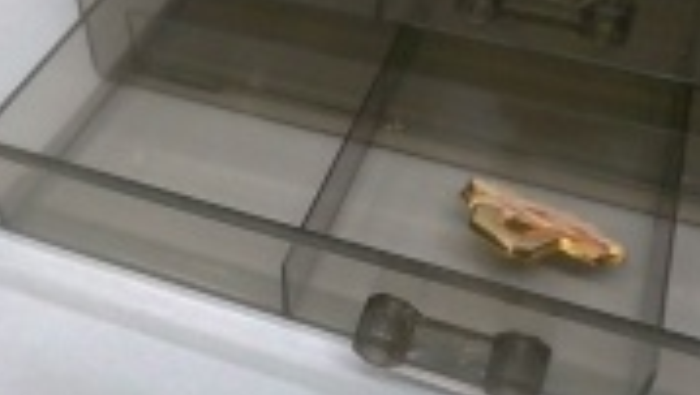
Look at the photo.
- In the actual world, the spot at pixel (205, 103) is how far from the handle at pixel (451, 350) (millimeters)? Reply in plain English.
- ~108 mm
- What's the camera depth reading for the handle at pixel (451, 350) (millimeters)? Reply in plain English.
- Estimated at 157 mm.
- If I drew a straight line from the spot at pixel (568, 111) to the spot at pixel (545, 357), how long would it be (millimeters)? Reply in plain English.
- roughly 71 mm
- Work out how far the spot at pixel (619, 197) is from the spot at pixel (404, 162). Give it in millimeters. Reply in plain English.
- Estimated: 53 mm.
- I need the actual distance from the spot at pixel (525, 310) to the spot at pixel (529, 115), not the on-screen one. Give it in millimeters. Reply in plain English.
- Roughly 70 mm in a straight line.
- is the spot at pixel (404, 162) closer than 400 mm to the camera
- yes
